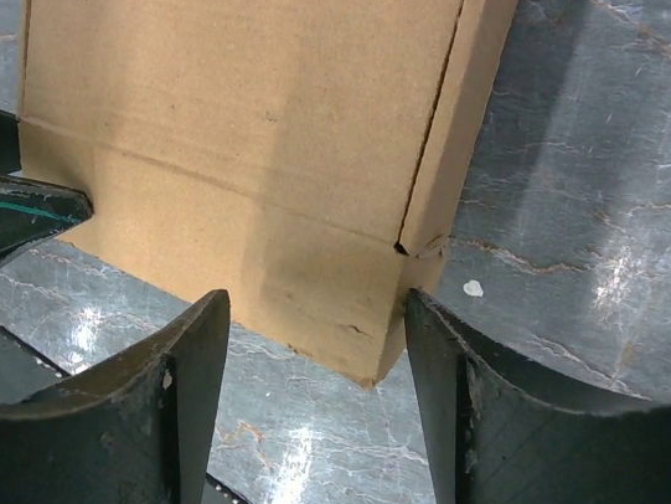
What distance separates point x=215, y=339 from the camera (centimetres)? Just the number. 12.8
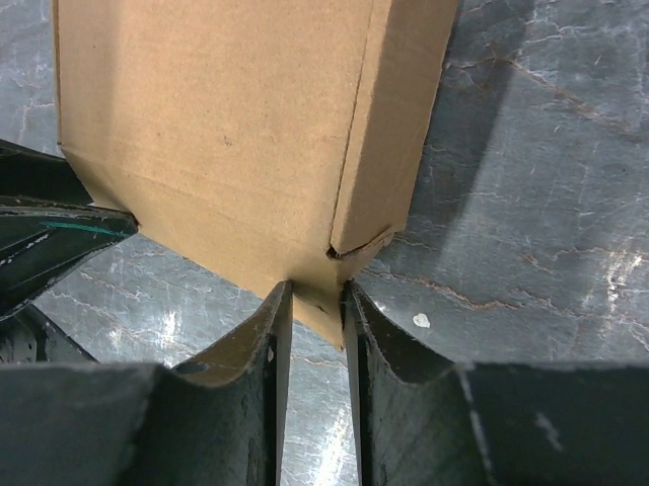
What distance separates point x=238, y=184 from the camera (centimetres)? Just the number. 14.4
